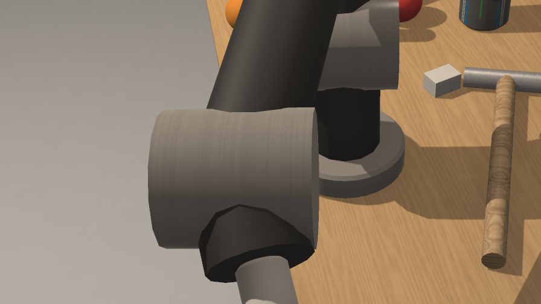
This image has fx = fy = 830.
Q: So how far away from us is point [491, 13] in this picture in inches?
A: Approximately 47 inches.
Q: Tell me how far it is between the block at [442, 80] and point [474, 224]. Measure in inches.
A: Approximately 10 inches.
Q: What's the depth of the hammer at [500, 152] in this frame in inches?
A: Approximately 38 inches.
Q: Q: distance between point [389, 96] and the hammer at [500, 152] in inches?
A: Approximately 8 inches.
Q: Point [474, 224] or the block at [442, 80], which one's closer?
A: Point [474, 224].
